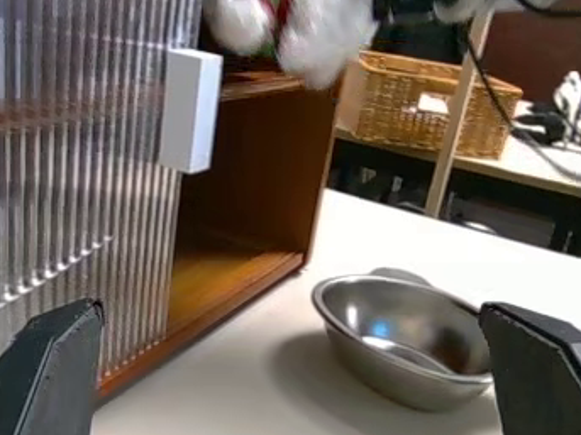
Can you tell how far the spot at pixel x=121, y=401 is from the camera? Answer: Looking through the camera, the spot at pixel x=121, y=401 is about 0.347 metres away.
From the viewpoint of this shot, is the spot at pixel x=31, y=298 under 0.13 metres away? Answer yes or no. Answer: No
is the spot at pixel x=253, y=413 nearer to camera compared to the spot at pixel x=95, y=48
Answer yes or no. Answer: No
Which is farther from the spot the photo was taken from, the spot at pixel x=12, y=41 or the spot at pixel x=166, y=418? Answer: Of the spot at pixel x=12, y=41 and the spot at pixel x=166, y=418, the one sitting further away is the spot at pixel x=166, y=418.
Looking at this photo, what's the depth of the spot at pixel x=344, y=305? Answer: The camera is separated from the spot at pixel x=344, y=305 by 0.465 metres.
